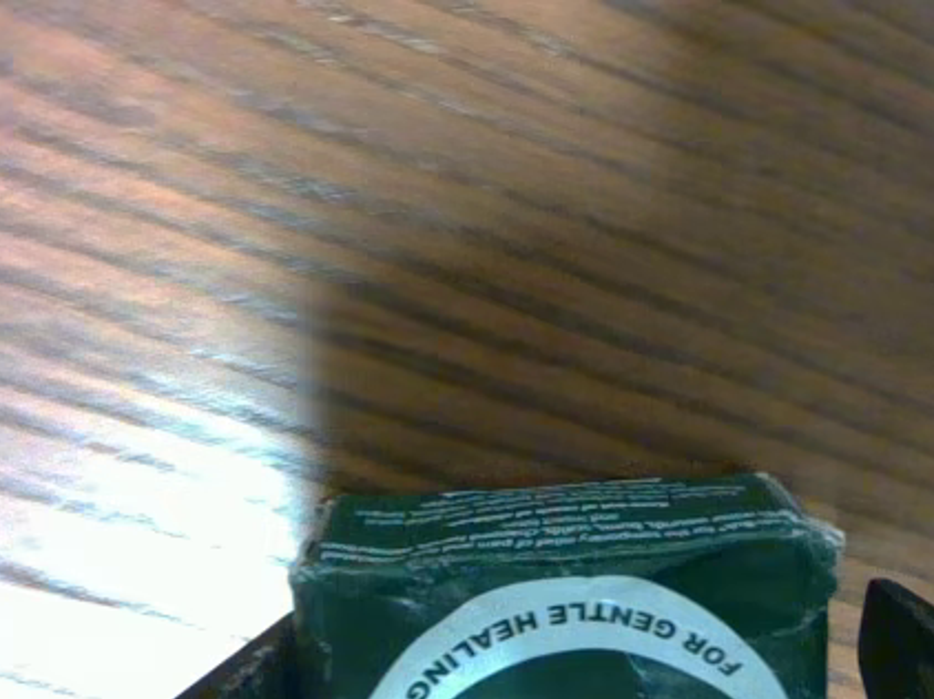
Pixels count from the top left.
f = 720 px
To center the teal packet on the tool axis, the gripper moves 0.1 centimetres to the left and 1.6 centimetres up.
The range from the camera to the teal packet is 7.6 centimetres.
